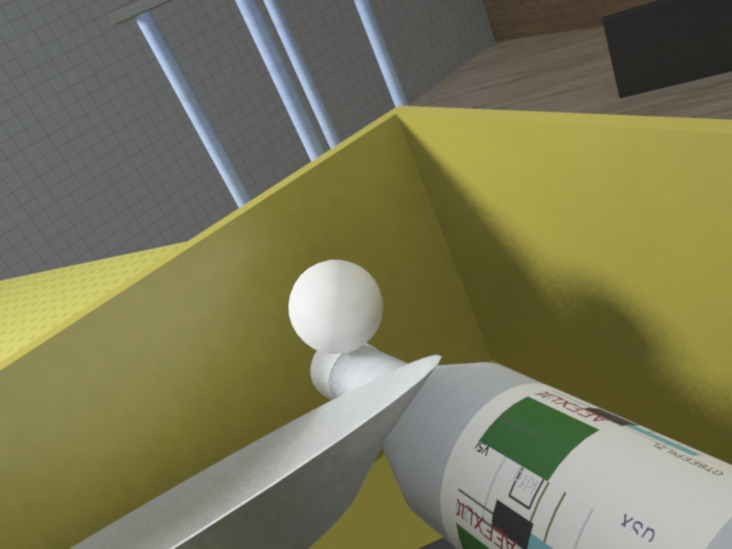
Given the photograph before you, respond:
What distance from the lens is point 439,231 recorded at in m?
0.38

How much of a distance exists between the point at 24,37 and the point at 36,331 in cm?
201.3

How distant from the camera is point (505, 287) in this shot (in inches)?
14.11

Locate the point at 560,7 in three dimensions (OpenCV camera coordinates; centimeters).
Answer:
(99.3, -136.7, 349.9)

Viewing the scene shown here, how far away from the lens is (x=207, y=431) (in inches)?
12.81

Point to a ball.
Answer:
(335, 306)

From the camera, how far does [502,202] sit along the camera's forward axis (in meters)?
0.32

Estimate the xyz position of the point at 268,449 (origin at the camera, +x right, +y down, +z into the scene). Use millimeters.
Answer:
(-40, 73, 284)

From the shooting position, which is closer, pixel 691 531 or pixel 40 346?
pixel 691 531

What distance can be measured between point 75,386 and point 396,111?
0.647 ft

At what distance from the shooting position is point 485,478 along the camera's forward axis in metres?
0.19

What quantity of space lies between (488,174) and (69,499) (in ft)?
0.77

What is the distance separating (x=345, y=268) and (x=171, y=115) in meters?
2.68

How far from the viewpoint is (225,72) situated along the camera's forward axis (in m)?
2.88

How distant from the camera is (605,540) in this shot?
0.16 meters

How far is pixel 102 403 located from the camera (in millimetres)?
295

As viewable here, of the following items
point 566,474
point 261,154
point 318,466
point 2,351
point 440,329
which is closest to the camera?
point 318,466
